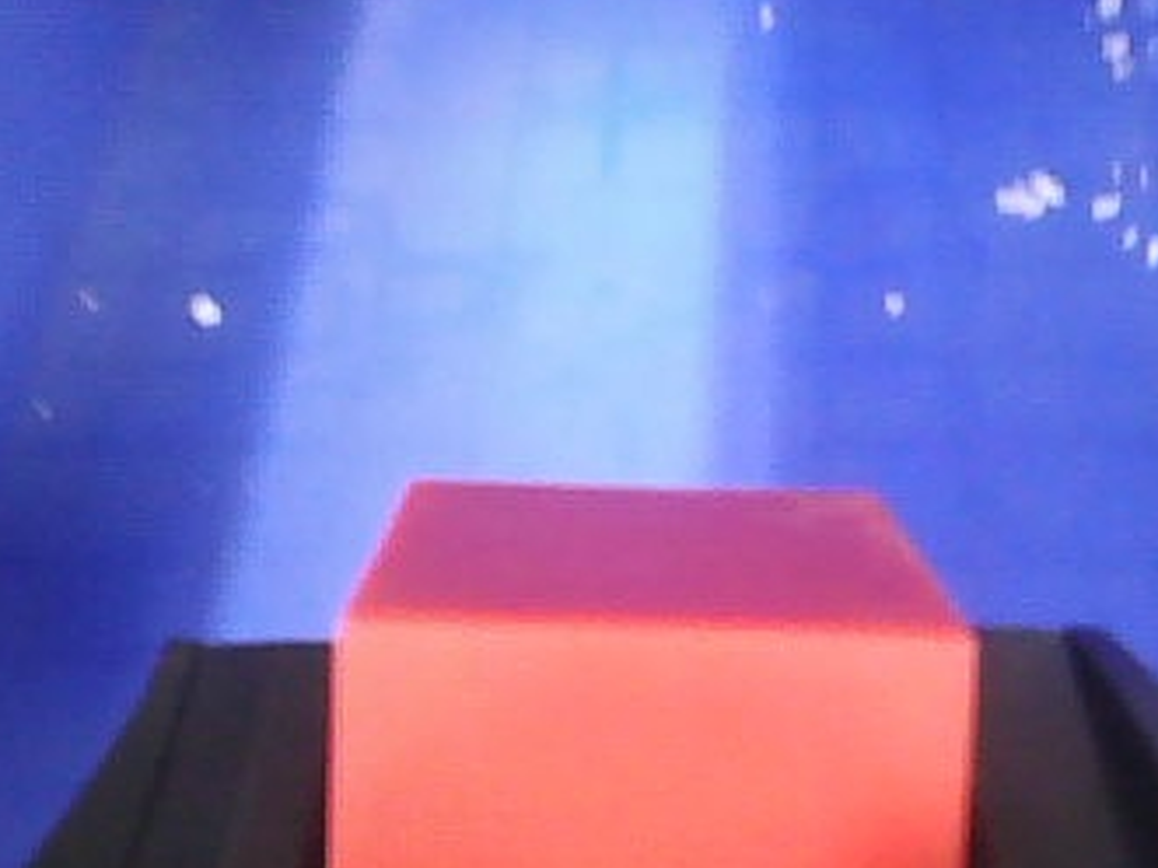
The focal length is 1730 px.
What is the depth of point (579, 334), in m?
0.47
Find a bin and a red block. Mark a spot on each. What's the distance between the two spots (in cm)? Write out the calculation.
Bin: at (253, 19), depth ≈ 56.4 cm
Red block: at (648, 789), depth ≈ 9.0 cm
Offset across the image ≈ 16.6 cm
Depth offset = 56.4 − 9.0 = 47.4 cm
Total distance = √(offset across the image² + depth offset²) = √(16.6² + 47.4²) = 50.2 cm
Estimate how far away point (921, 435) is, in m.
0.44
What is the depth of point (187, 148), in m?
0.53
